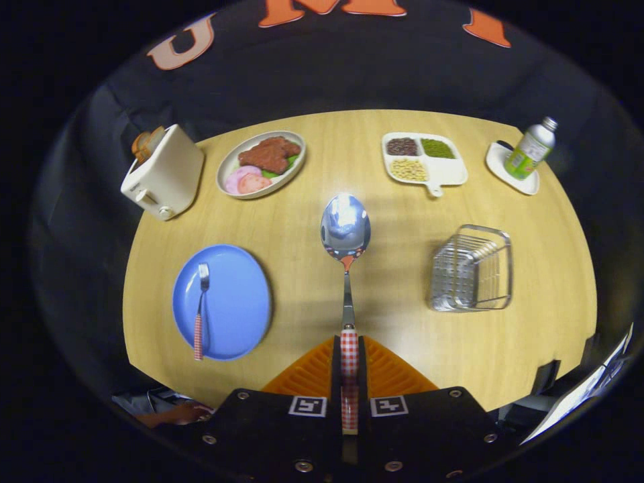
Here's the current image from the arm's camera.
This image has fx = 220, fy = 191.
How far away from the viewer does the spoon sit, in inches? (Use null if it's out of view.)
About 8.0in.
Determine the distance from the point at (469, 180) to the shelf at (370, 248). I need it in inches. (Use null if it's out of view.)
null
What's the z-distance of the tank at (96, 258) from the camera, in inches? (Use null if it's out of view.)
null
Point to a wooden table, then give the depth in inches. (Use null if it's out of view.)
(384, 321), 10.9in
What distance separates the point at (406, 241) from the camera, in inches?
About 12.5in.
